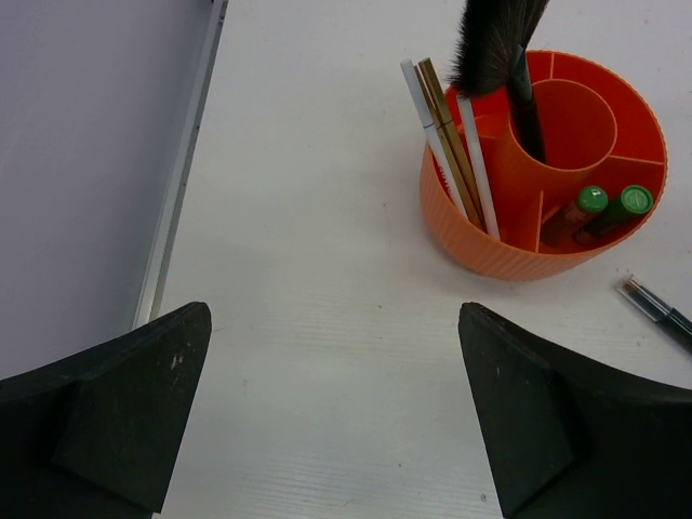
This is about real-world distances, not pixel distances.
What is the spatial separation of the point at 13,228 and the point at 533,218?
1.059ft

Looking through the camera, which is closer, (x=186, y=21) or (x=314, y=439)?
(x=314, y=439)

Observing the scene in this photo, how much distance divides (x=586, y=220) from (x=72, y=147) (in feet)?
1.171

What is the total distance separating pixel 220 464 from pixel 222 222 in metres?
0.194

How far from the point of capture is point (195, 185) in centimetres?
38.0

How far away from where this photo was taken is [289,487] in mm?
306

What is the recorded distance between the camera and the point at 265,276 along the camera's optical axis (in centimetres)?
35.2

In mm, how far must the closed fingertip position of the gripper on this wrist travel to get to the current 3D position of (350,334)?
189

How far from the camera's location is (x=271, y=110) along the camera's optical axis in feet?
1.300

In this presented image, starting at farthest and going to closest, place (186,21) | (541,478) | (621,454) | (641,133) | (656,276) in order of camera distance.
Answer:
(186,21)
(656,276)
(641,133)
(541,478)
(621,454)

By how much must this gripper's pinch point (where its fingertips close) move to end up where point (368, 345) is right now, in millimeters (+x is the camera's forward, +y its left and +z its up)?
(182, -21, -47)

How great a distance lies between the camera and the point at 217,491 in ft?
1.009

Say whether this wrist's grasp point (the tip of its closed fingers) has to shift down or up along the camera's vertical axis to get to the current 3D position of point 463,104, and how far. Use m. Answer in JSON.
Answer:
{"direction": "up", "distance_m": 0.114}

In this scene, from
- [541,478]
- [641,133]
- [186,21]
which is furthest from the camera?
[186,21]

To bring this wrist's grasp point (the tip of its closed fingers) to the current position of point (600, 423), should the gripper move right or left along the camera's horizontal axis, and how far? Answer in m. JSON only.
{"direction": "right", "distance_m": 0.046}

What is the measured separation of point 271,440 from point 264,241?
159mm

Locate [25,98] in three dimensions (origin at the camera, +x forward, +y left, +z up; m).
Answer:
(0.261, 0.203, 0.104)

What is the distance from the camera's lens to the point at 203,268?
35.7cm

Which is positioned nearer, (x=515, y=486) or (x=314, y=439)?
(x=515, y=486)

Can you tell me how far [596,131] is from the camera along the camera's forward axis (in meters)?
0.252

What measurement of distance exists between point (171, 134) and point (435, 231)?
0.280 metres

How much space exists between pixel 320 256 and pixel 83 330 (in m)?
0.193

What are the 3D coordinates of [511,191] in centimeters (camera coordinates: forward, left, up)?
(27.1, -10.5, 4.7)

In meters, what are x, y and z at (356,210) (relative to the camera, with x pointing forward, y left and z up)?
(0.363, -0.006, 0.047)

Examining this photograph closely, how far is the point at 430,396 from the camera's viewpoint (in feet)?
1.043

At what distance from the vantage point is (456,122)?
0.285 metres

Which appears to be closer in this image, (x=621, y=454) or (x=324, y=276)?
(x=621, y=454)
